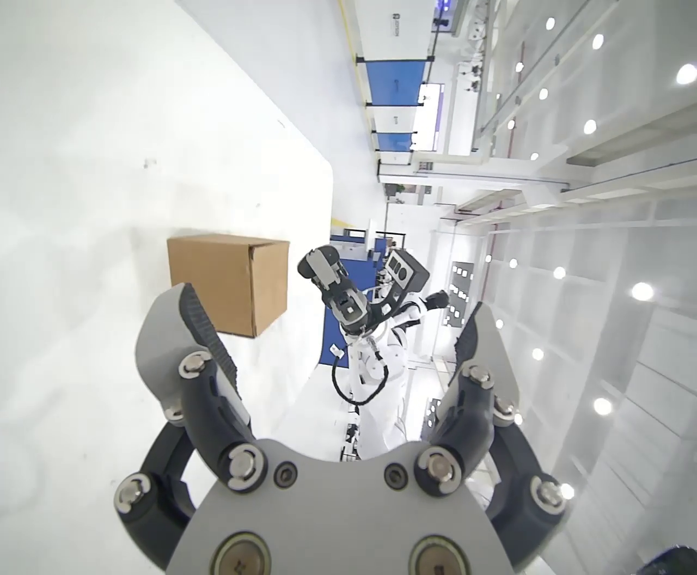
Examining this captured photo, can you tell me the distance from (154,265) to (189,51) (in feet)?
0.617

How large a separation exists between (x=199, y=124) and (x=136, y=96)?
0.226ft

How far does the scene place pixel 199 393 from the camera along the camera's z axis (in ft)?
0.231

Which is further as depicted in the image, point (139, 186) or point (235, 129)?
point (235, 129)

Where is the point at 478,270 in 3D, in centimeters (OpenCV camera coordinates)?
(349.1, -60.9, 648.9)

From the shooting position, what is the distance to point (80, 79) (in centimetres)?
13.5

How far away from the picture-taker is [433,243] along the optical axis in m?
6.495

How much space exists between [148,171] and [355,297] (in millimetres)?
260

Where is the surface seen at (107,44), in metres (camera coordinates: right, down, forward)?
(-0.147, -0.158, 0.144)

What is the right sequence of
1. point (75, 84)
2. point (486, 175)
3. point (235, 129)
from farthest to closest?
point (486, 175) → point (235, 129) → point (75, 84)

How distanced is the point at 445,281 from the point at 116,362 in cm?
705.7

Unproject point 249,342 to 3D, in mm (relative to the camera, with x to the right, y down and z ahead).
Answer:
(-137, 73, 395)

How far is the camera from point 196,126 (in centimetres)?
23.4

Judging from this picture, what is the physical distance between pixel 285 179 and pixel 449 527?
0.477 metres

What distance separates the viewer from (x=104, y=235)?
0.169 meters

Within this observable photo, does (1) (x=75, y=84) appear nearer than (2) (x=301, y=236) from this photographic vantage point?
Yes

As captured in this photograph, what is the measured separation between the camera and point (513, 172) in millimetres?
5072

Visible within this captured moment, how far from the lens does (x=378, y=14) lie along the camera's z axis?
107.12 inches

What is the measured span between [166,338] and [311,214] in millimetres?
556

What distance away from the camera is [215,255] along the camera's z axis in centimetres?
21.8

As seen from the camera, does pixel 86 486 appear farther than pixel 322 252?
No

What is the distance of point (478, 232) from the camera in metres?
6.393

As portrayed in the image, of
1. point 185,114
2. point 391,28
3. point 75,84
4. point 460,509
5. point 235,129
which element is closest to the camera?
point 460,509
